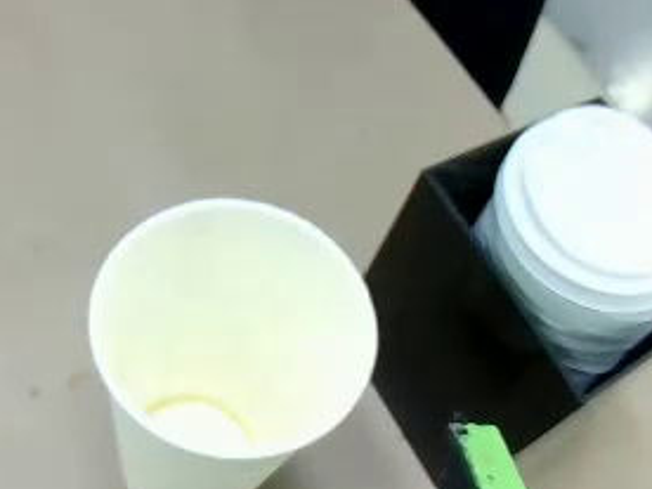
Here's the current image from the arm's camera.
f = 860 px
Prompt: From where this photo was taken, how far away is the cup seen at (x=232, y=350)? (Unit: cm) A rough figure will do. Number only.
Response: 34

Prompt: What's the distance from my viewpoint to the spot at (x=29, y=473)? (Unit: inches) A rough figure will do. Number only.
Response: 15

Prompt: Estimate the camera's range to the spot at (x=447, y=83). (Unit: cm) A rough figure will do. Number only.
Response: 56

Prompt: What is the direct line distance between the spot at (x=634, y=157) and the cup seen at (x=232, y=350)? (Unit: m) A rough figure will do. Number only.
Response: 0.18

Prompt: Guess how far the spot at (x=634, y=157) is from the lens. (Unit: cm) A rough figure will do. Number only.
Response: 34

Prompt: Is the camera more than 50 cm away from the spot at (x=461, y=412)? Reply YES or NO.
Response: NO

